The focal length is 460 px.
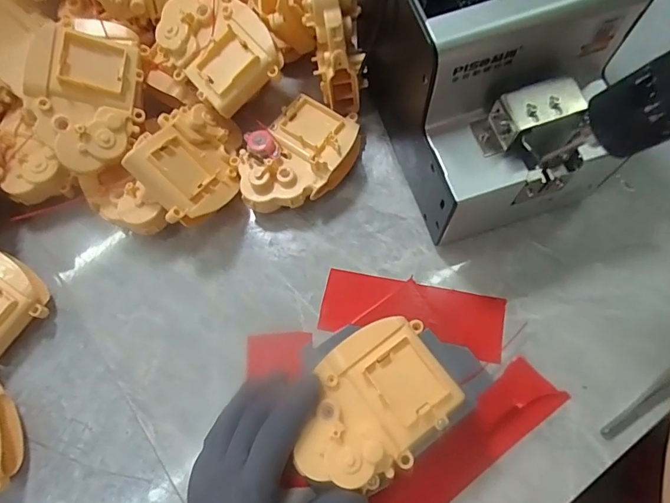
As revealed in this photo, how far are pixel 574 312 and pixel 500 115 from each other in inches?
6.10

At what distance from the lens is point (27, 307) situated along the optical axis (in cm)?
32.2

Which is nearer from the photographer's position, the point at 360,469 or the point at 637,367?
the point at 360,469

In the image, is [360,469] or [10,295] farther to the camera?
[10,295]

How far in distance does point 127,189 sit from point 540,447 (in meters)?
0.34

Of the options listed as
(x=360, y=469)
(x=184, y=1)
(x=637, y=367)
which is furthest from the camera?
(x=184, y=1)

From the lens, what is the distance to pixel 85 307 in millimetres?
347

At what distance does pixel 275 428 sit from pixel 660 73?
0.25 meters

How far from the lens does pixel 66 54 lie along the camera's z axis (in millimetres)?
320

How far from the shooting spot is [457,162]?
0.970ft

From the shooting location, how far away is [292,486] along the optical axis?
0.30 metres

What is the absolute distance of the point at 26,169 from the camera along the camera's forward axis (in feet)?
1.14

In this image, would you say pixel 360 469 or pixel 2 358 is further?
pixel 2 358

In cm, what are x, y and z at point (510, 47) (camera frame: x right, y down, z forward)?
(9.4, -10.9, 24.7)

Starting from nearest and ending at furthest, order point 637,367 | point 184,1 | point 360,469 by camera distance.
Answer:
point 360,469 < point 637,367 < point 184,1

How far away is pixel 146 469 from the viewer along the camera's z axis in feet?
1.01

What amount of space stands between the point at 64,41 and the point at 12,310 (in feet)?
0.62

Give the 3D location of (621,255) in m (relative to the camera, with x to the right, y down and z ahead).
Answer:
(0.214, 0.003, 0.342)

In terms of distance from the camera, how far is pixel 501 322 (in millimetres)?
331

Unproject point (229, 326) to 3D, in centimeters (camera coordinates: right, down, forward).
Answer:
(-7.7, 5.5, 33.8)

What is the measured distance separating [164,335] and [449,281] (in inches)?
8.42

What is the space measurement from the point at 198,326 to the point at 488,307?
21.3 centimetres

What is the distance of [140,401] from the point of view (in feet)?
1.06
